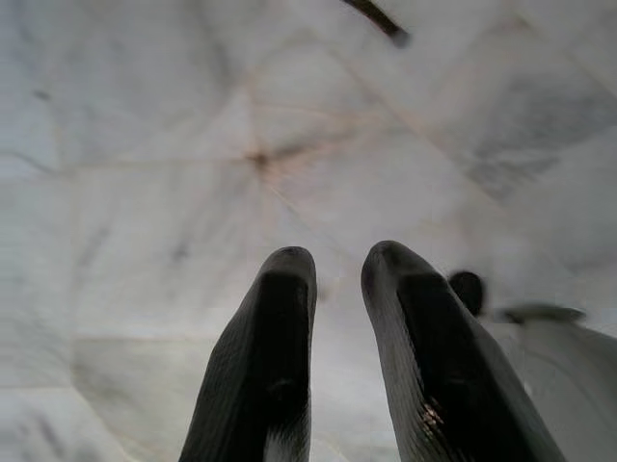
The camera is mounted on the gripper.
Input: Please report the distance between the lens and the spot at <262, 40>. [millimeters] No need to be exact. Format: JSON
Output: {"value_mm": 771}
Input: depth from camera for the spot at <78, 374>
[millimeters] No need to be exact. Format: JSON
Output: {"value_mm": 786}
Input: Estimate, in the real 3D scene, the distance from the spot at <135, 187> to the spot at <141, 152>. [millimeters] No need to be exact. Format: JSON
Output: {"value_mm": 71}
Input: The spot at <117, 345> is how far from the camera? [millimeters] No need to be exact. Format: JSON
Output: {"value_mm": 773}
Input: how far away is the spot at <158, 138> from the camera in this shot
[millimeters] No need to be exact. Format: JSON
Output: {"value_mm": 788}
